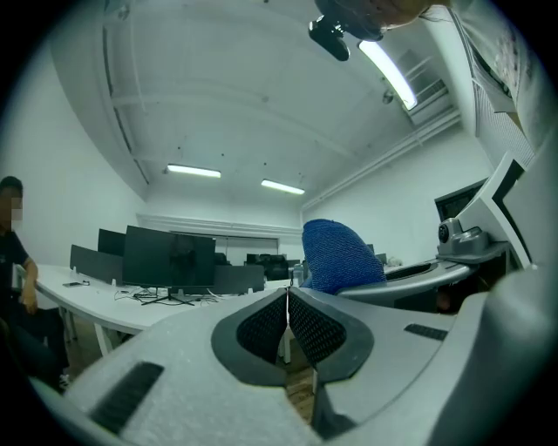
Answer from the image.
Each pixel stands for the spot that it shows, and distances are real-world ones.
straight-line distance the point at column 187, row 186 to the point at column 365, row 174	492 cm
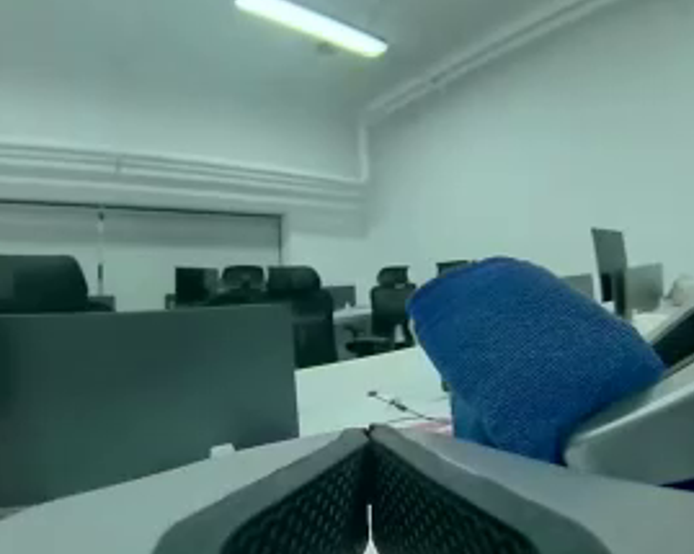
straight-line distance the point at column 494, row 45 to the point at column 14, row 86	388 cm
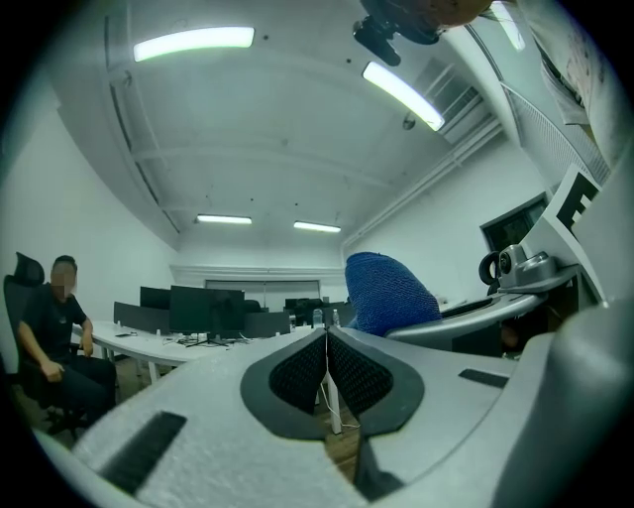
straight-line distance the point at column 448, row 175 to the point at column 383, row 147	129 cm
